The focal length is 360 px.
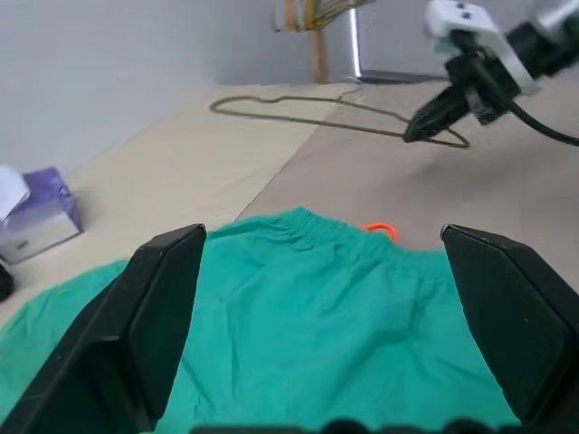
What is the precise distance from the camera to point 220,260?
35.7cm

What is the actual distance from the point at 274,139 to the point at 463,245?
1.695 feet

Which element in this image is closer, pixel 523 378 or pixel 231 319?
pixel 523 378

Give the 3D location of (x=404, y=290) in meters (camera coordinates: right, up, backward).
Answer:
(0.092, -0.057, -0.280)

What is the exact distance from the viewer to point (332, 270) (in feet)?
1.014

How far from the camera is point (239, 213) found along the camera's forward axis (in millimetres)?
438

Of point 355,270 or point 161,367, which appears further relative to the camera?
point 355,270

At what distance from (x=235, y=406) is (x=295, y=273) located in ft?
0.384

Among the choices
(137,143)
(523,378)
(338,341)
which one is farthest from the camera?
(137,143)

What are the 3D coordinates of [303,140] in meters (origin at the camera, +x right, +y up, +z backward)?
(0.024, 0.123, -0.563)

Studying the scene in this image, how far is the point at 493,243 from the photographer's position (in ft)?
0.266

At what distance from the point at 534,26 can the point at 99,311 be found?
357 millimetres

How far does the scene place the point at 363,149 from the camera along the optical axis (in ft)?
1.646

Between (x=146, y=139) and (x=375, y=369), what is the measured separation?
2.110ft

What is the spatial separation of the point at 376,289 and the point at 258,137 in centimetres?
39.9

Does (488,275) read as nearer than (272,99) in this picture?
Yes

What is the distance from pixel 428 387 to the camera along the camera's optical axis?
226 millimetres

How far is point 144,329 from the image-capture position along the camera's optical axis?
0.211 feet

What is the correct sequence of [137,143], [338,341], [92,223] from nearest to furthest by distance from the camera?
[338,341] < [92,223] < [137,143]

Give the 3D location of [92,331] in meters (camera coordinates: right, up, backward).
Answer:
(-0.033, -0.019, -0.060)

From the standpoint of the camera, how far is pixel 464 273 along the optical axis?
0.092m

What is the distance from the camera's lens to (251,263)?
34.7cm
